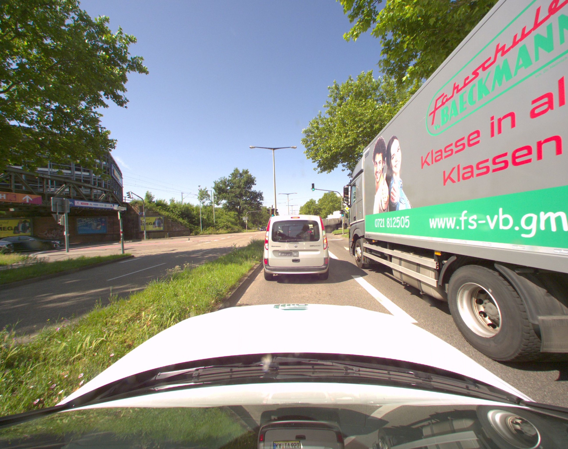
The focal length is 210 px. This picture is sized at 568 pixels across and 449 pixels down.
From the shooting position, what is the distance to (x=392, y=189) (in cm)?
452

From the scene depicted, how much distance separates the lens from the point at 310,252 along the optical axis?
5.39m

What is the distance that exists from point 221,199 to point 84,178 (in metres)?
40.4

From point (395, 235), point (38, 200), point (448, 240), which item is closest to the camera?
point (448, 240)

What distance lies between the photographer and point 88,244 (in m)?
28.3

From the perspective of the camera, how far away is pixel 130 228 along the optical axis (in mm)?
37458

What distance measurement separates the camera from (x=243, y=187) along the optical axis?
69.0 metres

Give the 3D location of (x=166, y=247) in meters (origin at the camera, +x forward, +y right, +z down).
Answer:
(19.98, -11.41, 2.29)

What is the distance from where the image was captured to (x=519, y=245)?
2126 millimetres

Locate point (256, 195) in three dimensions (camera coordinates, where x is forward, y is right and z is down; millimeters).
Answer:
(74175, -10995, -9675)

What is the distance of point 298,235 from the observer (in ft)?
17.3

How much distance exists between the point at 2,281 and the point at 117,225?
35.6m

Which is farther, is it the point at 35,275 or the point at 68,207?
the point at 68,207

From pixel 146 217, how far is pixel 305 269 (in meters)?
42.3

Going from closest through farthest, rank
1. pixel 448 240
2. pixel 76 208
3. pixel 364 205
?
1. pixel 448 240
2. pixel 364 205
3. pixel 76 208

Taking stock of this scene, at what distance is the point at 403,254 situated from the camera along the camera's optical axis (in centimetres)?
414

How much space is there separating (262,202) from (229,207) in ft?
39.5

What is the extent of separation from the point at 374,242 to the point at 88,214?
153 feet

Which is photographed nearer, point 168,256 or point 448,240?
point 448,240

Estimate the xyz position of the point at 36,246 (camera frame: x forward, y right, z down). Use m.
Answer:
(21.73, -25.72, 2.30)

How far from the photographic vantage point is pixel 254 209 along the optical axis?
70.6 metres

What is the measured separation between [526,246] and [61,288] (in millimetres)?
10102

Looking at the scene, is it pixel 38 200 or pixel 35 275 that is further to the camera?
pixel 38 200
